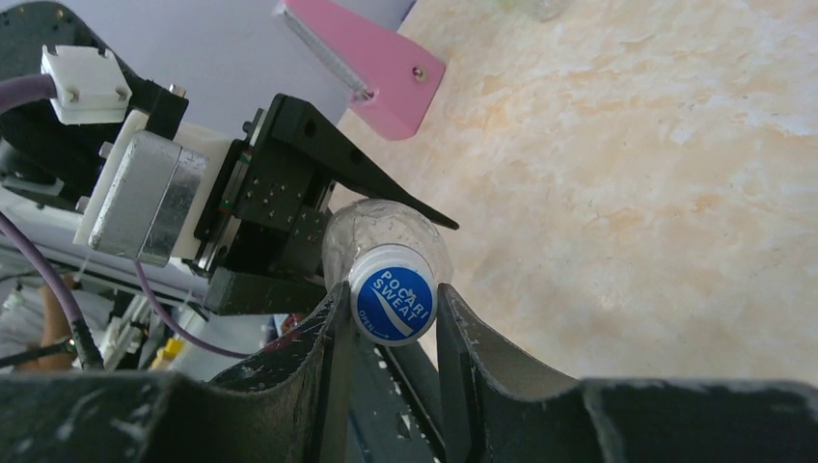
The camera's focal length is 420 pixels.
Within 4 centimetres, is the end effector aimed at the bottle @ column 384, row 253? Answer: Yes
